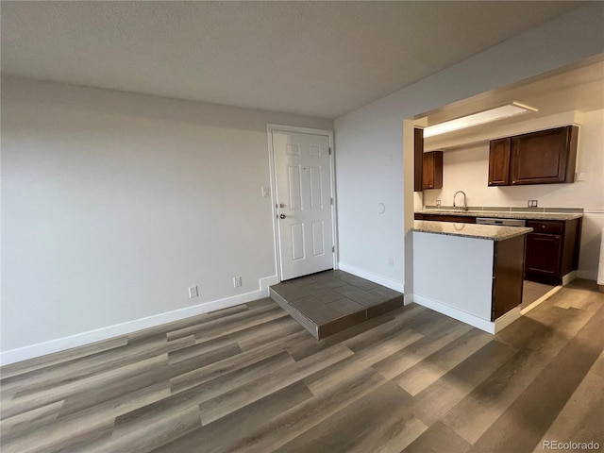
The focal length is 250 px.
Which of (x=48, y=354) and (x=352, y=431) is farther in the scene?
(x=48, y=354)

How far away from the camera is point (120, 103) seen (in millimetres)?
2453

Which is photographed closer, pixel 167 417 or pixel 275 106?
pixel 167 417

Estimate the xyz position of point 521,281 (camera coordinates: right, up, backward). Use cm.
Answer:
(228, -57, -257)

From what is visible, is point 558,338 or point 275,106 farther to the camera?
point 275,106

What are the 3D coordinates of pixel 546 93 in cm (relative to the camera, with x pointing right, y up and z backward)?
(271, 147, -274)

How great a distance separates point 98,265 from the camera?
246 cm

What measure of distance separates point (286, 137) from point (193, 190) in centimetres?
141

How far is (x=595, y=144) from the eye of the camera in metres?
3.37

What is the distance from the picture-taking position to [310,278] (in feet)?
11.9

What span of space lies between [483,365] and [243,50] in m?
3.03

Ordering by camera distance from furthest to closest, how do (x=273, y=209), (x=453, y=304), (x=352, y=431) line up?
(x=273, y=209) → (x=453, y=304) → (x=352, y=431)

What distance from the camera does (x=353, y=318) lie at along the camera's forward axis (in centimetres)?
258

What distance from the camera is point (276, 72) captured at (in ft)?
7.27

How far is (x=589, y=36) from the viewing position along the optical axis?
158 centimetres

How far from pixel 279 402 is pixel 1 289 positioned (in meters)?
2.57

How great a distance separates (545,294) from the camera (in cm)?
306

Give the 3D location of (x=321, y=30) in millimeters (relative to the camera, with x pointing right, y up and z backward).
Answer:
(131, 1329, -1684)

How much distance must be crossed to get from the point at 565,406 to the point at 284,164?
10.8 feet

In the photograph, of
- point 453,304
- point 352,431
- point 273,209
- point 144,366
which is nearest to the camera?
point 352,431

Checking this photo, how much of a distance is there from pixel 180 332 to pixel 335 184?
2.82m

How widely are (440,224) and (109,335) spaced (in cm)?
394

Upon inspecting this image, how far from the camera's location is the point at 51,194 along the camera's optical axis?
2252 mm
